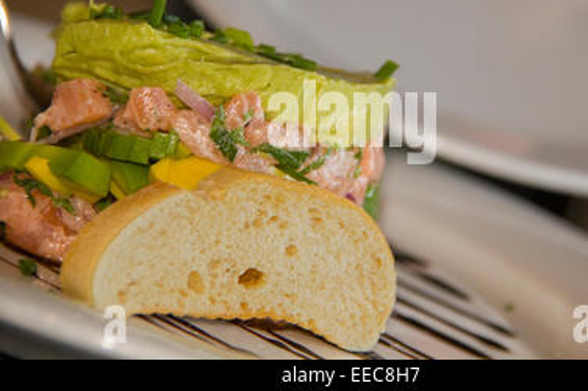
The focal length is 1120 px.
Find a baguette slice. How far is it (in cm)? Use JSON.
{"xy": [240, 257], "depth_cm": 24.7}
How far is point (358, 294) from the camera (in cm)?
25.7
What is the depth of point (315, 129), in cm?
24.9
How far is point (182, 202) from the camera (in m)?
0.234
